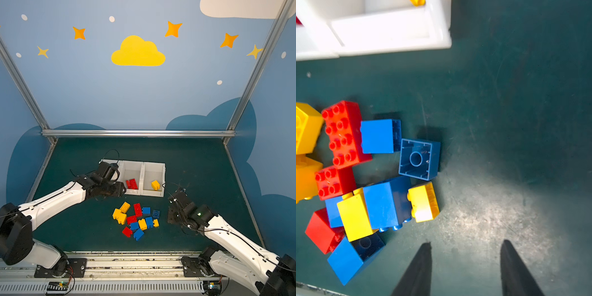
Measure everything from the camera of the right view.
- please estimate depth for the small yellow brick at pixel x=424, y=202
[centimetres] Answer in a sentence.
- From the viewpoint of this photo, the small yellow brick at pixel x=424, y=202 is 18.2 cm away.
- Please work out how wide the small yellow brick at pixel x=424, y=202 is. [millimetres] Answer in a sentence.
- For the small yellow brick at pixel x=424, y=202, the width is 24 mm.
